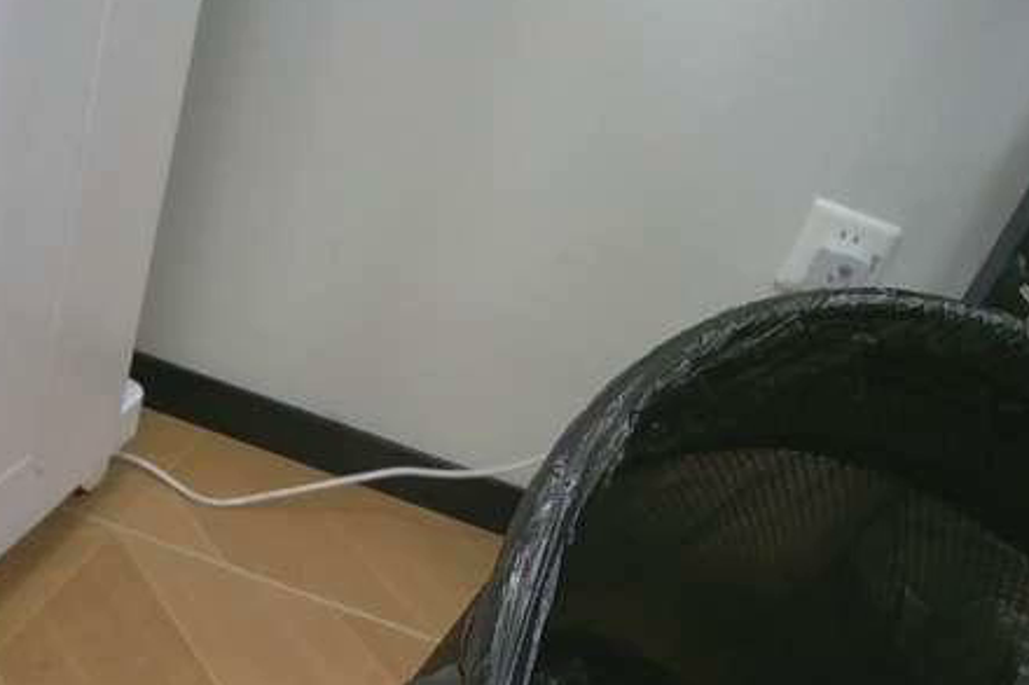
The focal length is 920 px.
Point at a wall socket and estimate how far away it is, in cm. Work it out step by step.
Position in the image: (843, 248)
Endpoints: (798, 238), (877, 278)
Size in pixels = sqrt((877 - 798)^2 + (278 - 238)^2) = 89 px
Actual size ≈ 8.1 cm
Depth = focal length * actual size / size in pixels = 920 * 8.1 / 89 = 83.7 cm
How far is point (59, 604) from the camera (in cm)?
68.7
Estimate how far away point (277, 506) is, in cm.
91.2
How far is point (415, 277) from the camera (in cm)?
91.2
